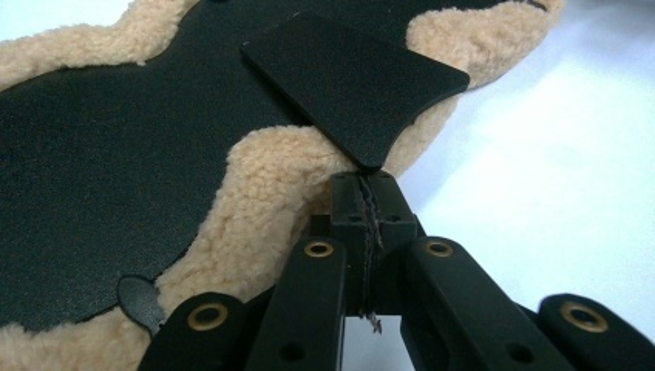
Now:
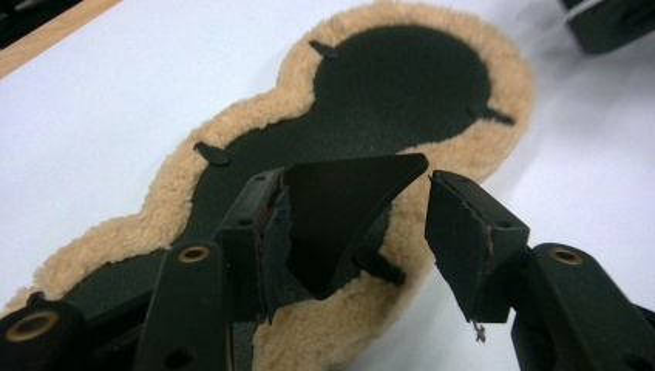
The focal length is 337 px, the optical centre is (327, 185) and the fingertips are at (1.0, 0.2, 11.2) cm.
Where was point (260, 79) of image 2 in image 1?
out of view
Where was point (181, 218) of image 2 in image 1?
[162, 37]
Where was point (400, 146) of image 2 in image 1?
[421, 7]
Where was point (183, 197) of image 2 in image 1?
[168, 17]
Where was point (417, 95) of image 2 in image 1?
out of view
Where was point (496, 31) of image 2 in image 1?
out of view
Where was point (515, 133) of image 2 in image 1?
[547, 17]
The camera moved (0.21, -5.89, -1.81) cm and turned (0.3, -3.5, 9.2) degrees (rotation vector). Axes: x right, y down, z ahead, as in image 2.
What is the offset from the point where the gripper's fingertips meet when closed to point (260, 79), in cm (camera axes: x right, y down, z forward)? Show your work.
Match in image 1: out of view, so can't triangulate
Depth by eye ≈ 22.5 cm
Right of the camera = (x − centre x) × depth ÷ focal length = (260 − 327) × 22.5 ÷ 337 = -4.5 cm
Down from the camera = (y − centre y) × depth ÷ focal length = (79 − 185) × 22.5 ÷ 337 = -7.1 cm
Offset = (right, down, depth) − fingertips = (-4.5, -7.1, 22.5) − (1.0, 0.2, 11.2) = (-5.5, -7.3, 11.3) cm
Between the fingers? no
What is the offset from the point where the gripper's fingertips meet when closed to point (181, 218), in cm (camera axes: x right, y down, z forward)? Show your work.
Match in image 1: (162, 37)
Lens distortion: small
Without the rotation = (162, 37) rotated by (-0.3, 3.5, -9.2) degrees = (167, 69)
Parallax in y = 69 − 218 = -149 px
Pixels from centre = 69 − 185 = -116 px
Depth = (focal length × move down − pixels from centre × move ahead) ÷ parallax = (337 × (-5.89) − (-116) × (-1.81)) ÷ (-149) = (-1984.93 − 209.96) ÷ (-149) = -2194.89 ÷ (-149) = 14.7 cm
Right of the camera = (x − centre x) × depth ÷ focal length = (181 − 327) × 14.7 ÷ 337 = -6.4 cm
Down from the camera = (y − centre y) × depth ÷ focal length = (218 − 185) × 14.7 ÷ 337 = 1.4 cm
Offset = (right, down, depth) − fingertips = (-6.4, 1.4, 14.7) − (1.0, 0.2, 11.2) = (-7.4, 1.2, 3.5) cm
Between the fingers? no
